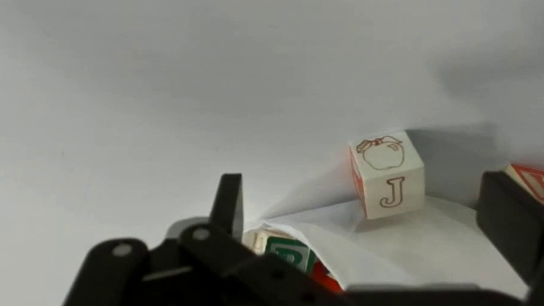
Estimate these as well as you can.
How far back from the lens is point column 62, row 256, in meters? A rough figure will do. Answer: About 0.27 m
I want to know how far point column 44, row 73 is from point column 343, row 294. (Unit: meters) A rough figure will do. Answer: About 0.16 m
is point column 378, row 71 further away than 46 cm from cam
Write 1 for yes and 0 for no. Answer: 0
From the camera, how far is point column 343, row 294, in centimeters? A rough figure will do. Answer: About 9 cm
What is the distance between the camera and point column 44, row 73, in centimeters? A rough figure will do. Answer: About 19 cm
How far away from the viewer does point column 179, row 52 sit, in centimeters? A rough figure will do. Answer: About 19 cm
